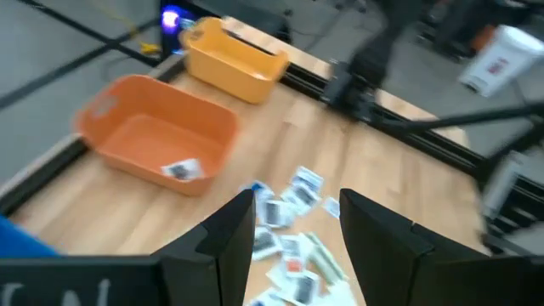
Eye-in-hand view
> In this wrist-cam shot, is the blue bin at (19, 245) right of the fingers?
Nope.
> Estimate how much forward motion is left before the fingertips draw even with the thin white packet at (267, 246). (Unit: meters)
0.242 meters.
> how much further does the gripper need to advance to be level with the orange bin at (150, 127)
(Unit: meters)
About 0.365 meters, forward only.
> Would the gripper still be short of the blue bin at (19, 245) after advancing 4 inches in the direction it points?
Yep.
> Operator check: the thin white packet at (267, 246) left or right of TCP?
Confirmed: left.
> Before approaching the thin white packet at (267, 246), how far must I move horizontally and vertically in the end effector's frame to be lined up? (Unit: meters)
The gripper should go 0.021 meters to the left and 0.211 meters down.
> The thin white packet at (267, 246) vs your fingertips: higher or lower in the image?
In the image, the thin white packet at (267, 246) appears lower than the fingertips.
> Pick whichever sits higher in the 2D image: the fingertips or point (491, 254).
In the 2D image, the fingertips appear higher than point (491, 254).
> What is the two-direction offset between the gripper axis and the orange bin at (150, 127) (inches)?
The alignment correction needed for the orange bin at (150, 127) in the tool frame is 8.9 inches to the left and 2.4 inches down.
